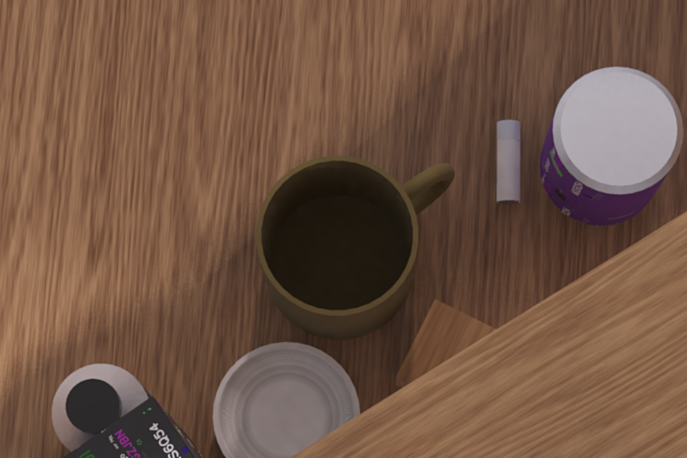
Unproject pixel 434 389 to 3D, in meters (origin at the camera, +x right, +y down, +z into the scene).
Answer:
(0.034, 0.061, 0.862)

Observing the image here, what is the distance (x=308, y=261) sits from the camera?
54.64 inches

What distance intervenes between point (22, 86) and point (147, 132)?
0.273ft

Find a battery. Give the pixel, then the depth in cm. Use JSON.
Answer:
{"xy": [508, 162], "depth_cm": 138.7}

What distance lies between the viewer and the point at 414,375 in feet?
4.379

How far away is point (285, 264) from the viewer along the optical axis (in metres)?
1.388

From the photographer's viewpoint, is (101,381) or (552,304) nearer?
(552,304)

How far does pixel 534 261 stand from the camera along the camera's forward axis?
1391 mm

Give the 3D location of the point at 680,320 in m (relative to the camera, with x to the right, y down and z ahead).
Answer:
(0.128, 0.035, 0.866)

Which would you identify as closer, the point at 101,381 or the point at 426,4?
the point at 101,381

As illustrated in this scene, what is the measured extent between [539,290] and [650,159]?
136 mm

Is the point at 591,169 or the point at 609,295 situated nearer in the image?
the point at 609,295

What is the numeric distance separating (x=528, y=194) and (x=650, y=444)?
550 millimetres

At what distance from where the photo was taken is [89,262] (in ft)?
4.571

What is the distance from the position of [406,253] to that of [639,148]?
17.3 centimetres

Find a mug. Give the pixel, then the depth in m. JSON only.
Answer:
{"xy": [343, 242], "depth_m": 1.390}

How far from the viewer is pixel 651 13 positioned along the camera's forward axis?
1417mm

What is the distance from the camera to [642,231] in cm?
139.3

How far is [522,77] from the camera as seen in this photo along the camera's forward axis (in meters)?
1.411
